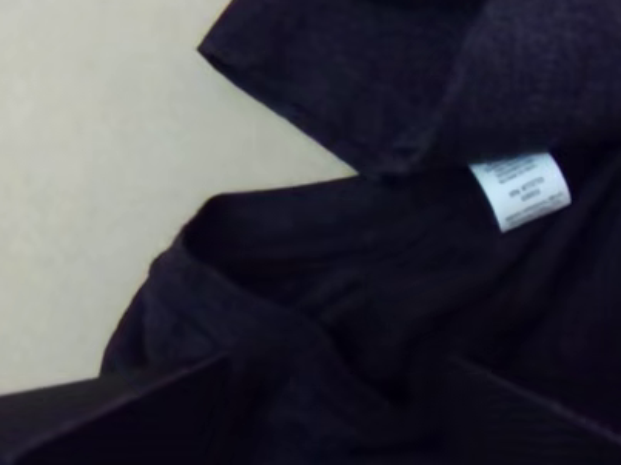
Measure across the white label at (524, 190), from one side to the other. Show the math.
Physical span ≈ 1.5 cm
Edges: (511, 159), (536, 219)
Span in the image = √((536 − 511)² + (219 − 159)²) = 65 px
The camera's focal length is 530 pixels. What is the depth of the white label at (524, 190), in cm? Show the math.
Depth = focal length × physical span ÷ span in the image = 530 × 1.5 ÷ 65 = 12.2 cm
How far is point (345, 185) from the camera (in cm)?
13.3
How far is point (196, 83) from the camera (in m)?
0.161
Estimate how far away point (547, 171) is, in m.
0.112
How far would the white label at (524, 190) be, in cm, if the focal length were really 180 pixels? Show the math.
Depth = focal length × physical span ÷ span in the image = 180 × 1.5 ÷ 65 = 4.2 cm
